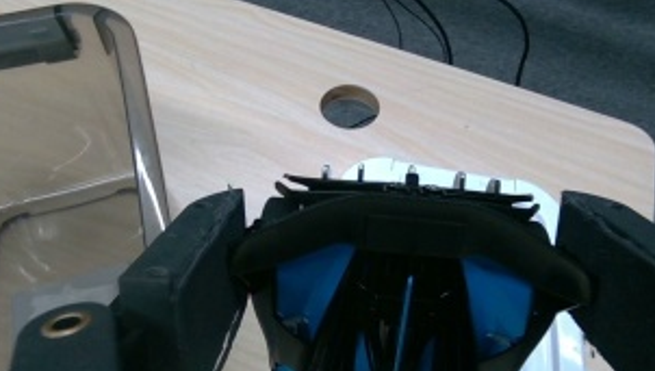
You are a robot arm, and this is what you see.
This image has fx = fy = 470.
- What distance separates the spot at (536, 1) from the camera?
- around 59.3 in
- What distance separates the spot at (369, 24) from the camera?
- around 56.5 in
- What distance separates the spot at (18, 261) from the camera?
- around 12.5 in
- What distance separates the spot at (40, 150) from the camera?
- around 12.9 in
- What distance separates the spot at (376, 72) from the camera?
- around 16.5 in
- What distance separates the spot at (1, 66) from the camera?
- around 10.6 in
